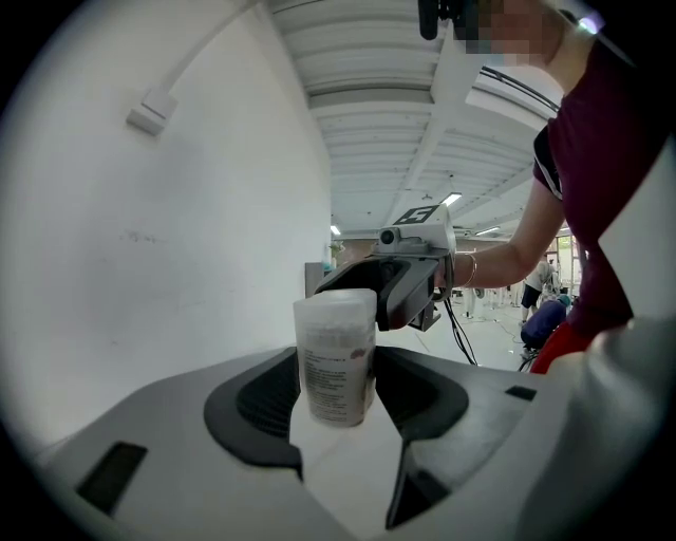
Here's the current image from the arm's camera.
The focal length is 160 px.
> Depth to the cotton swab container @ x=336, y=357, please.
About 0.08 metres.
> Relative to the camera, is the spot at pixel x=345, y=229 farther off than the spot at pixel x=320, y=322?
Yes.
> Give me the depth of the spot at pixel x=330, y=234.
About 1.97 metres.
> The spot at pixel x=321, y=205 — depth?
About 1.55 metres.
> Estimate the distance between the camera and the spot at pixel x=335, y=227.
About 4.90 metres.
